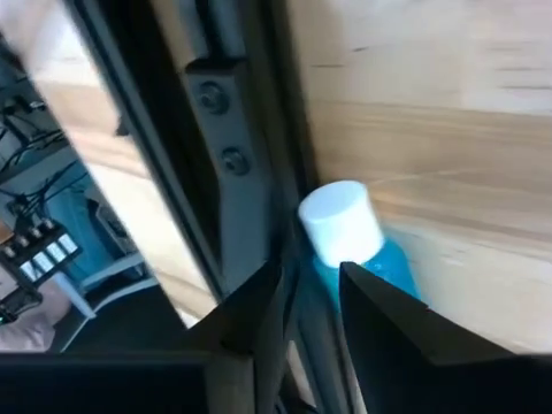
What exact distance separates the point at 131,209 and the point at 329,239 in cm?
18.5

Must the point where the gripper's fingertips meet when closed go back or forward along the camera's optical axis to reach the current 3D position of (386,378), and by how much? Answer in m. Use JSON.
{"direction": "back", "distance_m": 0.037}

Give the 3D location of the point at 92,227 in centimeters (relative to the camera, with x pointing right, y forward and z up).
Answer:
(-70.2, 142.0, -7.7)

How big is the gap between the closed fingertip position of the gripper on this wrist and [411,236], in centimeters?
4.0

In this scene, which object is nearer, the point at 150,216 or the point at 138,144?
the point at 138,144

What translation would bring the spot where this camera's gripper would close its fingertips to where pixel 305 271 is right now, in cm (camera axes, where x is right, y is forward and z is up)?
(0.0, 2.3, -0.3)

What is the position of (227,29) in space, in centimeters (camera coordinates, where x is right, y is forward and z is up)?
(-1.2, 8.9, 4.2)

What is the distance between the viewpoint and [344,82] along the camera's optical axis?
10.3 cm

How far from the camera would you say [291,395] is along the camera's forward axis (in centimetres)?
26.7

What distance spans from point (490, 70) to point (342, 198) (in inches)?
1.97

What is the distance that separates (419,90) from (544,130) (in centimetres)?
2.9

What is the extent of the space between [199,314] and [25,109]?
255.4 cm

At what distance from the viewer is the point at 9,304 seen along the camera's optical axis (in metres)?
1.14

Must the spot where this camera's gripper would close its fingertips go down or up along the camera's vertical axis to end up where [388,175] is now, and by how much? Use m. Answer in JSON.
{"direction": "up", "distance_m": 0.030}

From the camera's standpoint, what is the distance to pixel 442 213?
0.11 m

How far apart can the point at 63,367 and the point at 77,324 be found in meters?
1.64

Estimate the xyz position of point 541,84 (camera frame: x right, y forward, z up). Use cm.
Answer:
(5.6, 7.8, 2.6)

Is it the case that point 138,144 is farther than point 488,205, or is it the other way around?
point 138,144

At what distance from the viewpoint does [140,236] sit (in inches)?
11.03

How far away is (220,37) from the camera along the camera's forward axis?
0.300 feet

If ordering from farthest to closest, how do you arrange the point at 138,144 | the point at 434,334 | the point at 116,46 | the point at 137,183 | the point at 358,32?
1. the point at 137,183
2. the point at 138,144
3. the point at 116,46
4. the point at 358,32
5. the point at 434,334

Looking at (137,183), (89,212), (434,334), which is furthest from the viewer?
(89,212)

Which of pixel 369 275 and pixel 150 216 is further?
pixel 150 216

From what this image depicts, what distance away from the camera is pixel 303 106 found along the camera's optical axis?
115 millimetres

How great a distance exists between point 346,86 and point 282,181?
0.03 meters

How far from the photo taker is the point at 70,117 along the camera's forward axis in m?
0.22

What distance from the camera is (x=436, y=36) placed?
83mm
